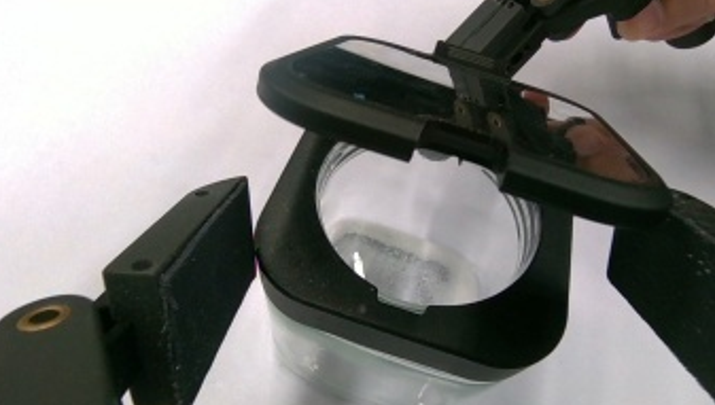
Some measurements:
How far away does the rounded square black collar located at [404, 314] sit from the point where this was shot (millimeters)? Number only.
97
From the camera's viewpoint, is the spot at pixel [652, 49] closer in than the spot at pixel [457, 202]?
No.
Between the spot at pixel [68, 18] and the spot at pixel [639, 280], which is nearer the lens?
spot at pixel [639, 280]
Checking: how far is the spot at pixel [567, 147] from my camera right now (millimeters)? Number only.
79
